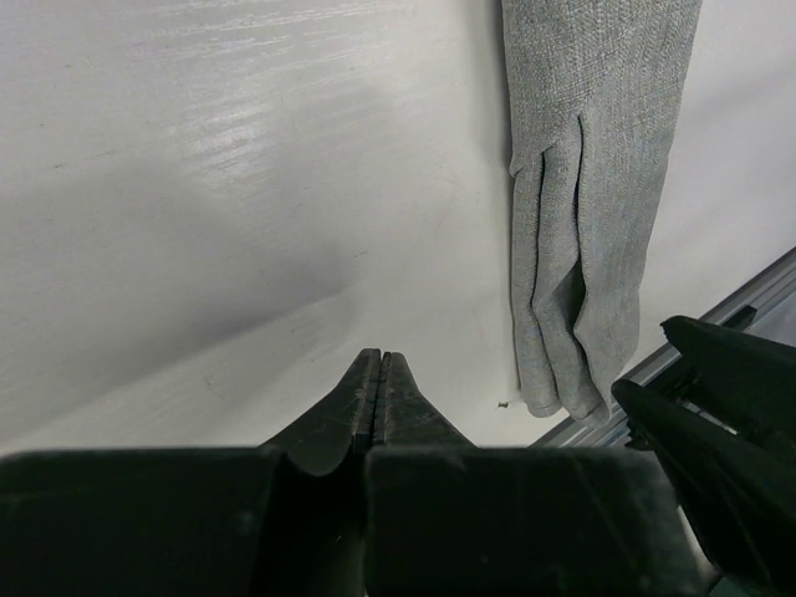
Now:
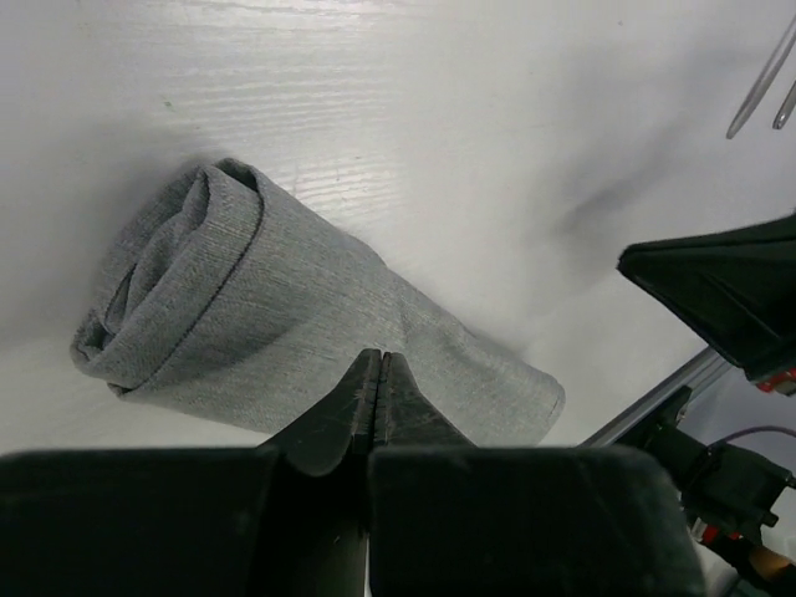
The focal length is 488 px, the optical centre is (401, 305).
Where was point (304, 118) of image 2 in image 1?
out of view
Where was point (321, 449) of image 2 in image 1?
on the gripper
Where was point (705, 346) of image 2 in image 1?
[781, 256]
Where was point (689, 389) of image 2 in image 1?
[756, 310]
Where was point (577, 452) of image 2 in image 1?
on the gripper
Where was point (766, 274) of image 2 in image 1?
out of view
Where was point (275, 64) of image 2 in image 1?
out of view
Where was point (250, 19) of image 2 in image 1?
out of view
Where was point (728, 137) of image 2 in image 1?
out of view
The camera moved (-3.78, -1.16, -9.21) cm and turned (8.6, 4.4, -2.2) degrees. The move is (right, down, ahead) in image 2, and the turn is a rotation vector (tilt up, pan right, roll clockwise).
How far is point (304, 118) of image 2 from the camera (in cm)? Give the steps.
Same point in image 1: out of view, so can't triangulate
Depth: about 16.4 cm
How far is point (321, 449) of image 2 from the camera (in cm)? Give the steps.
Same point in image 1: it moves with the camera, so can't triangulate
Depth: about 7.5 cm
